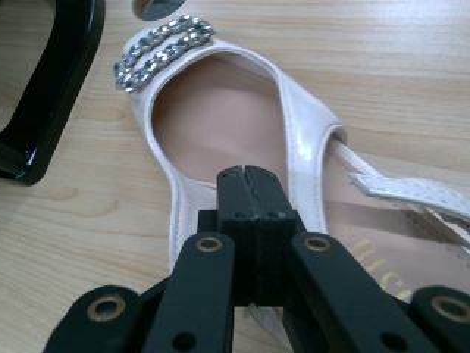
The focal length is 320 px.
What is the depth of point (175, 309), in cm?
5.3
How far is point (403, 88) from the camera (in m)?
0.17
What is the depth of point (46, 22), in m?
0.28
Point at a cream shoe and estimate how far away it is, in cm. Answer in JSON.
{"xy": [226, 113], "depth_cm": 18.2}
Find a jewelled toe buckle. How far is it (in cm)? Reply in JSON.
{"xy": [132, 77], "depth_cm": 17.4}
